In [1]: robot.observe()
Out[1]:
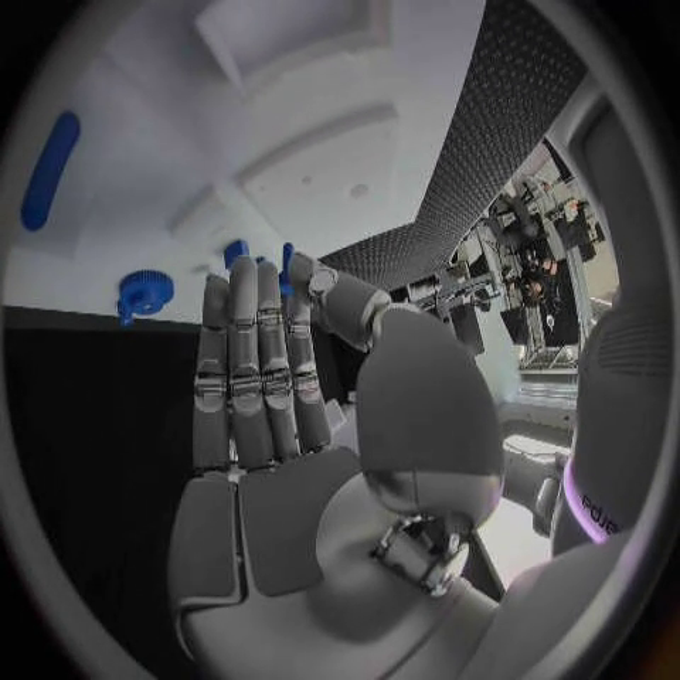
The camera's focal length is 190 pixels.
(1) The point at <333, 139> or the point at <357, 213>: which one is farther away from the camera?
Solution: The point at <357, 213>
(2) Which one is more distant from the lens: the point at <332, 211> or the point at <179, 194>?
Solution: The point at <332, 211>
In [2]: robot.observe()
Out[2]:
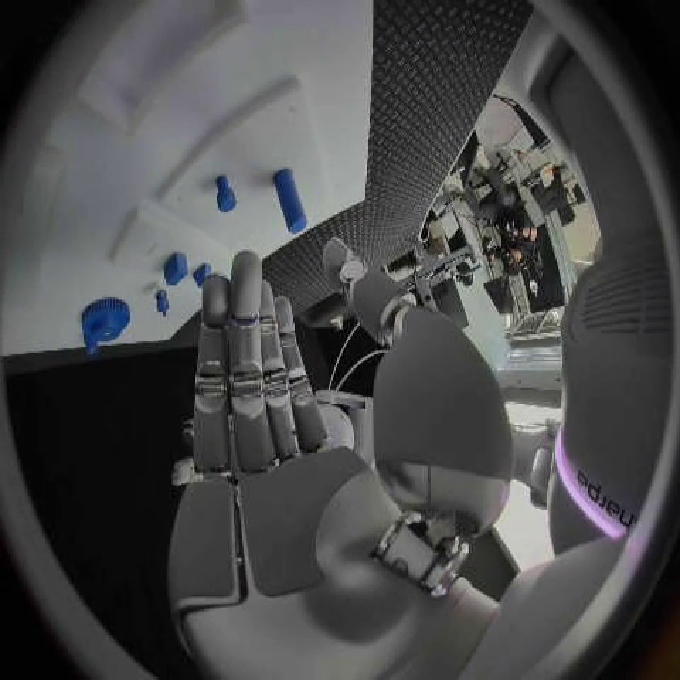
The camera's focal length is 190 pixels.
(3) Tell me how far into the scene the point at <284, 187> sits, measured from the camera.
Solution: 12 cm
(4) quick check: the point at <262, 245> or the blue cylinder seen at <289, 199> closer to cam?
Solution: The blue cylinder seen at <289, 199>
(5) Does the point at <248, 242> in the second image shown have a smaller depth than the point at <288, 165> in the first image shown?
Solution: Nope
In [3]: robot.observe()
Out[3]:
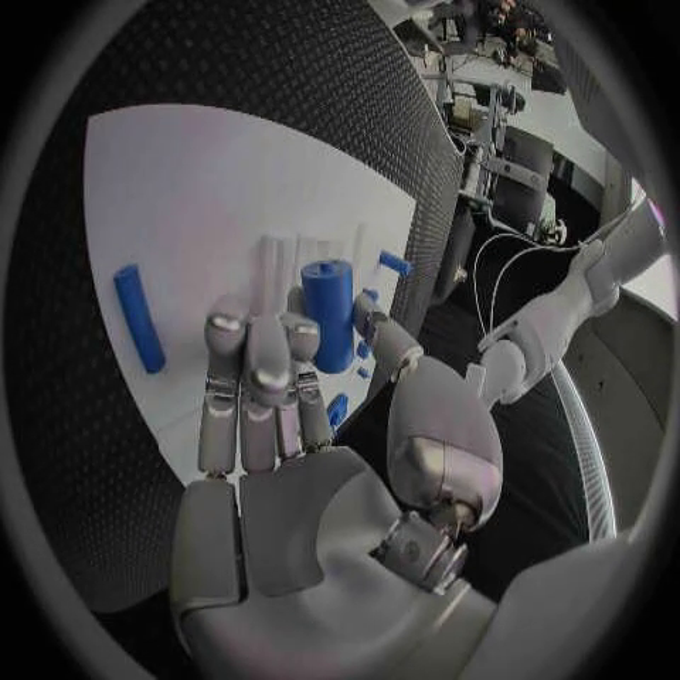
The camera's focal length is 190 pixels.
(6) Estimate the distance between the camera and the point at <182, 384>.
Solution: 11 cm
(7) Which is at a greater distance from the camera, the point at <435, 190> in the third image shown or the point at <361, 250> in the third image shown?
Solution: The point at <435, 190> in the third image shown
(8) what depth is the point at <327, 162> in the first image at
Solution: 11 cm
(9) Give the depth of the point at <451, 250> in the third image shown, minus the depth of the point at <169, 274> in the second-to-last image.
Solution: 102 cm
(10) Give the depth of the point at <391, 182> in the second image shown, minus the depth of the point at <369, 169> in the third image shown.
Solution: 4 cm
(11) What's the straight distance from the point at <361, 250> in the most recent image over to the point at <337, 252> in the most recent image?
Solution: 4 cm
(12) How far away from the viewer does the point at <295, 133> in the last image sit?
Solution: 10 cm
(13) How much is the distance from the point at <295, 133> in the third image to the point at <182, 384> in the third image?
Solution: 17 cm
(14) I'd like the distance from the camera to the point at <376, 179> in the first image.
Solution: 14 cm
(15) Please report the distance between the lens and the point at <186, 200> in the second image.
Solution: 10 cm
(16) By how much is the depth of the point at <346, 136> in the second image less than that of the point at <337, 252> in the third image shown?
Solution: 6 cm
